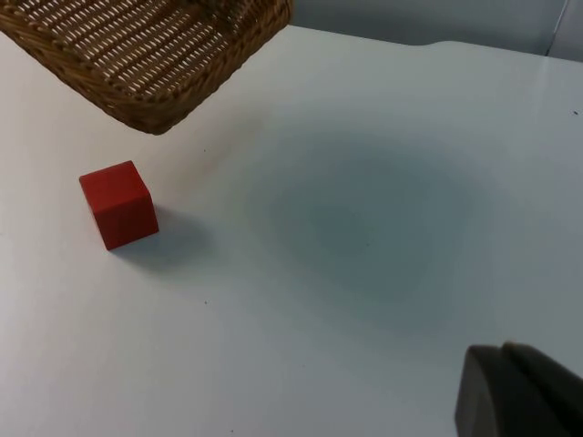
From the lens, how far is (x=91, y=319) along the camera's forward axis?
0.450 m

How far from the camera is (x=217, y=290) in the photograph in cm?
47.1

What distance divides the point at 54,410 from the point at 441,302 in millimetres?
309

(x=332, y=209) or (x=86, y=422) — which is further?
(x=332, y=209)

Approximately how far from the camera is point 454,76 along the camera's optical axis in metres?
0.691

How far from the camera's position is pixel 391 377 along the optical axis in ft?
1.379

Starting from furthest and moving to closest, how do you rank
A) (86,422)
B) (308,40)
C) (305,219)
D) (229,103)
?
(308,40) → (229,103) → (305,219) → (86,422)

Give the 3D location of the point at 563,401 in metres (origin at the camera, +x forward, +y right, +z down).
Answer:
(0.096, 0.047, 0.029)

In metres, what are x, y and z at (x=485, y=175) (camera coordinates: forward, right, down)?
(0.572, 0.199, -0.061)

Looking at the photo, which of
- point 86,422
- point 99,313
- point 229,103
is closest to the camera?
point 86,422

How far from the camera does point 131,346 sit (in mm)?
434

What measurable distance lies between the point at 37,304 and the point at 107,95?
184mm

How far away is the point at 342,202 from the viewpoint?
0.542 m

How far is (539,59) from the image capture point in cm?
71.8

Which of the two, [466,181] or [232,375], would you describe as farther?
[466,181]

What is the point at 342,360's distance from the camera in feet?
1.409

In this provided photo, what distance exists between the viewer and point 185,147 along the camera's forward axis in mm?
593

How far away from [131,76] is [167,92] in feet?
0.206

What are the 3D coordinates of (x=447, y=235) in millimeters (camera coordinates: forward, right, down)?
(517, 146, 1)

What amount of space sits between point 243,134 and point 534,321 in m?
0.345

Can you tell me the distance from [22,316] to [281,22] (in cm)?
32.8

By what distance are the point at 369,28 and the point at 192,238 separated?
47.2 centimetres

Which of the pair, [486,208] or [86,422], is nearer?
[86,422]
